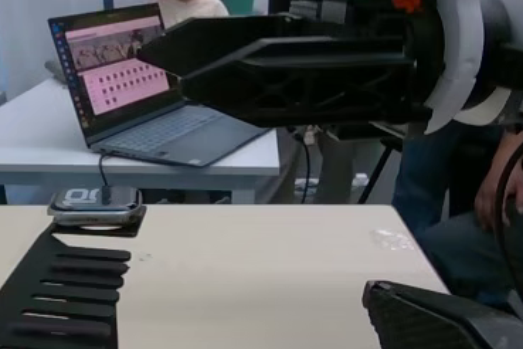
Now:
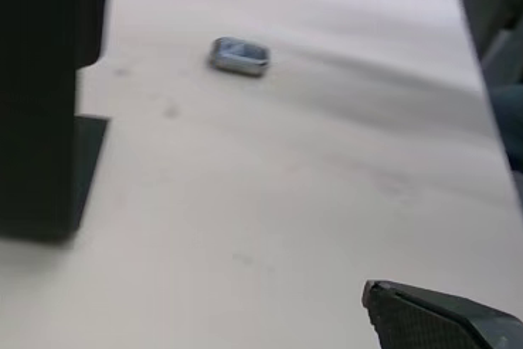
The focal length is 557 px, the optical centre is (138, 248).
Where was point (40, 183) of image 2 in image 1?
out of view
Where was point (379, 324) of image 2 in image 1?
on the gripper
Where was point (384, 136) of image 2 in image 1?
out of view
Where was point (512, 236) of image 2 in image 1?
out of view
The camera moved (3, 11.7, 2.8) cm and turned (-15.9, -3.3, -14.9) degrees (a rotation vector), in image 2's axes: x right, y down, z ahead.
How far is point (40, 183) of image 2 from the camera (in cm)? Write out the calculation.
In image 1: out of view, so can't triangulate
Depth ≈ 21.1 cm
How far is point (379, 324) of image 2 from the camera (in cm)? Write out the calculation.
In image 1: it moves with the camera, so can't triangulate
Depth ≈ 9.7 cm
